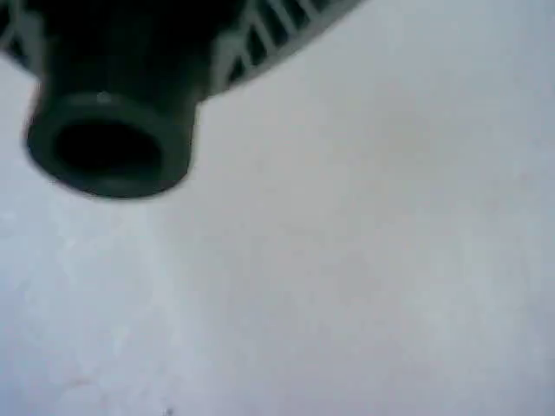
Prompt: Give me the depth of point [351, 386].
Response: Approximately 21.6 centimetres.

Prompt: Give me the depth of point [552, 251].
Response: Approximately 18.4 centimetres.

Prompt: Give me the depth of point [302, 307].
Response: Approximately 22.1 centimetres.

